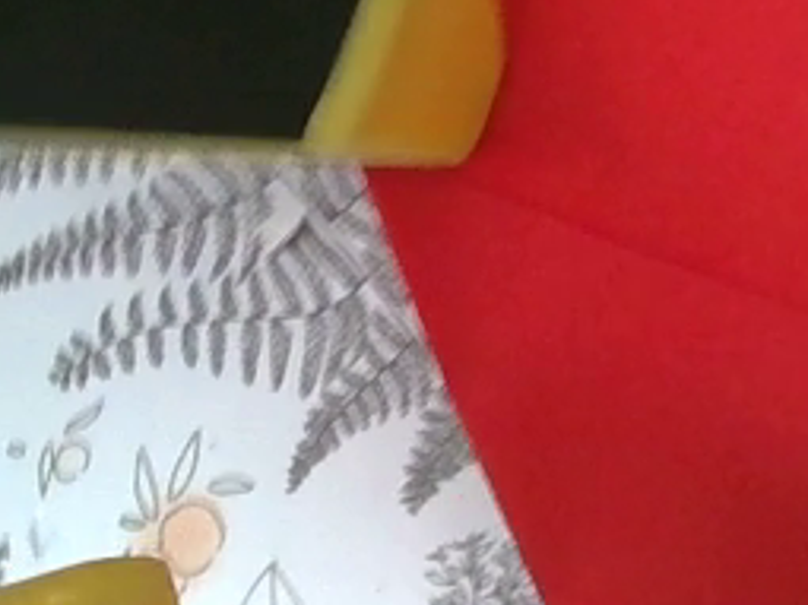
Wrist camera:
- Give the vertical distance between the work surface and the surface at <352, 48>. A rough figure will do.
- 9 centimetres
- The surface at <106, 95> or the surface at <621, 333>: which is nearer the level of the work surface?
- the surface at <621, 333>
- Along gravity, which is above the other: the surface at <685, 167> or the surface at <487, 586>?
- the surface at <685, 167>
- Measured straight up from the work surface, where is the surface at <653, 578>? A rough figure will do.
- 2 centimetres
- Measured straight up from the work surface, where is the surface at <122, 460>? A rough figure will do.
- 0 centimetres
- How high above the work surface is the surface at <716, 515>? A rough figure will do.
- 2 centimetres
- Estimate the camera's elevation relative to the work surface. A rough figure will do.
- 18 centimetres
